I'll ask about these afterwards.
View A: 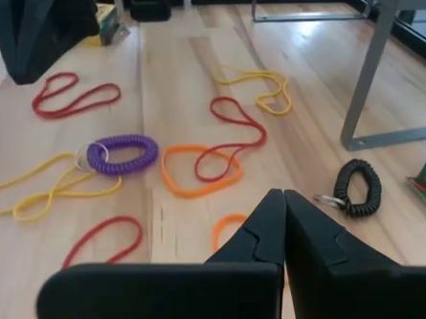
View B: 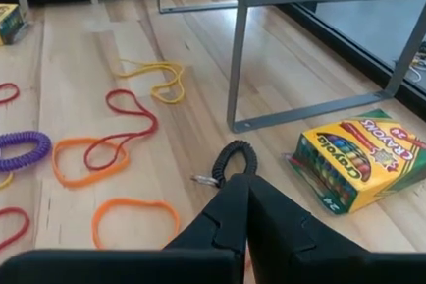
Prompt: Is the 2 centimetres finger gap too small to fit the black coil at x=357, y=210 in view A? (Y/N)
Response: Y

